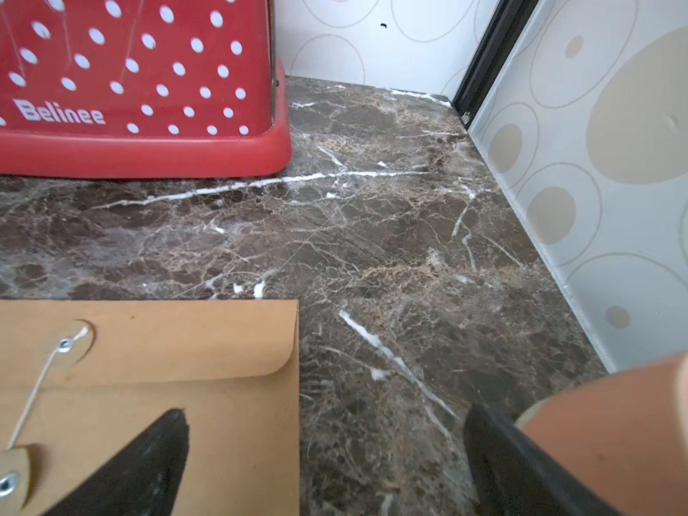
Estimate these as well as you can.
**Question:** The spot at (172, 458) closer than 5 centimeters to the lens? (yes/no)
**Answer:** No

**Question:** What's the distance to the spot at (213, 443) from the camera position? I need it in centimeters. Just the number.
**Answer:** 13.3

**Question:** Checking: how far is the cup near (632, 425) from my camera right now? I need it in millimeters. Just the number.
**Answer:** 96

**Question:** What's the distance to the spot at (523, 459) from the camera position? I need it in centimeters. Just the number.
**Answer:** 7.3

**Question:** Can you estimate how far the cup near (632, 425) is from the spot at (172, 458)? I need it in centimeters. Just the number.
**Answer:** 14.3

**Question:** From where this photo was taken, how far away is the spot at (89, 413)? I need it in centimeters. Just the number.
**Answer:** 12.9

